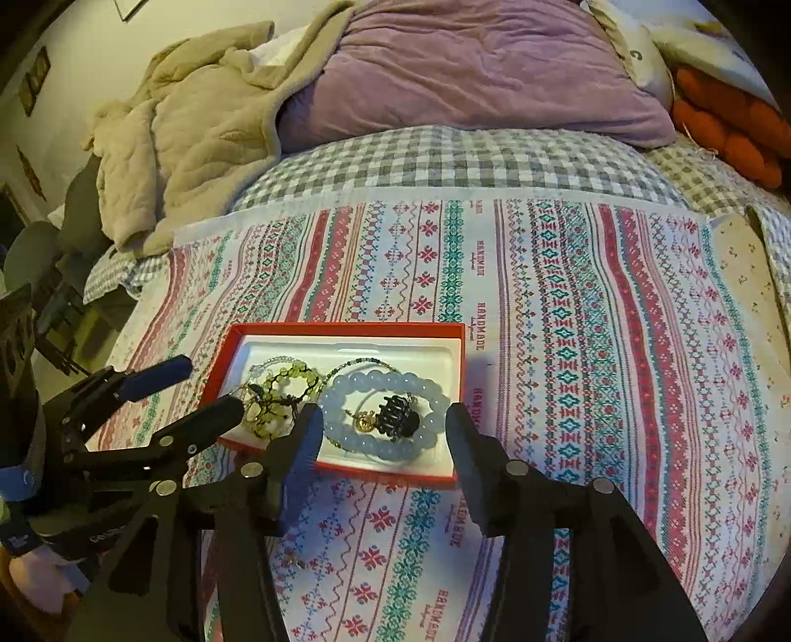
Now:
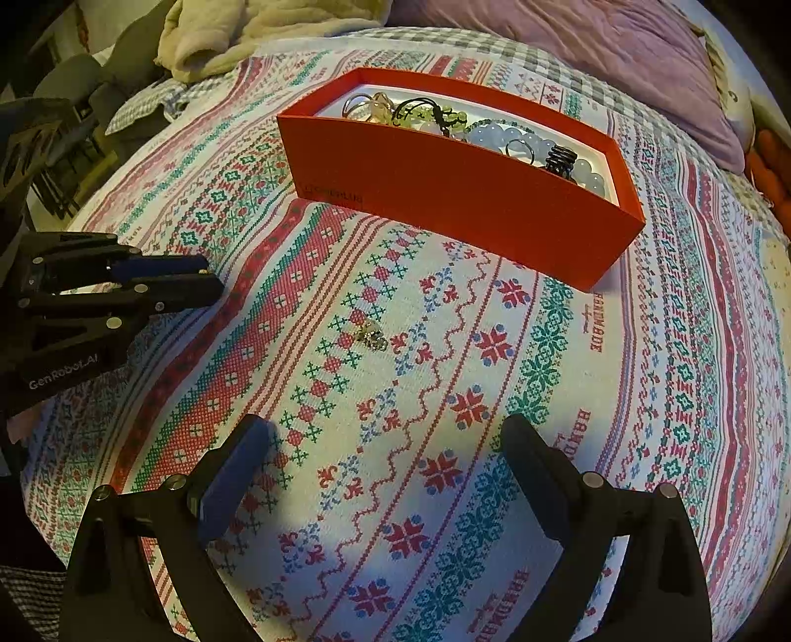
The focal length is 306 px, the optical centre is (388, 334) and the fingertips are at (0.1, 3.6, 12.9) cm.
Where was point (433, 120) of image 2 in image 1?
[288, 405]
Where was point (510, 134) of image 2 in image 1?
[354, 382]
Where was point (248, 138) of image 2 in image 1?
[190, 383]
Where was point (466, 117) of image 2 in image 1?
[319, 376]
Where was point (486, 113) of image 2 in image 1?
[340, 349]
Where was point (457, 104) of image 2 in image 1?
[318, 347]
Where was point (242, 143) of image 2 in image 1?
[188, 391]
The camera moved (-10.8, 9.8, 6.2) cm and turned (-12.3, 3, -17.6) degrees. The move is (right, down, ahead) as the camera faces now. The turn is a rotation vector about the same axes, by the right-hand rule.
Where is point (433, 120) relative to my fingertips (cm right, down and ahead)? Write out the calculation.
In image 1: (288, 405)
Lens distortion: too large to triangulate
Depth: about 13.6 cm
Right of the camera: about 2.5 cm
Down from the camera: about -11.8 cm
Offset = (right, down, depth) - fingertips = (2.5, -11.8, 13.6) - (0.1, 3.6, 12.9) = (2.4, -15.4, 0.7) cm
Between the fingers? no
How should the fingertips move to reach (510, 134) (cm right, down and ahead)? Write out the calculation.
In image 1: (354, 382)
Lens distortion: too large to triangulate
Depth: about 14.3 cm
Right of the camera: about 7.4 cm
Down from the camera: about -12.1 cm
Offset = (right, down, depth) - fingertips = (7.4, -12.1, 14.3) - (0.1, 3.6, 12.9) = (7.3, -15.7, 1.4) cm
Between the fingers? no
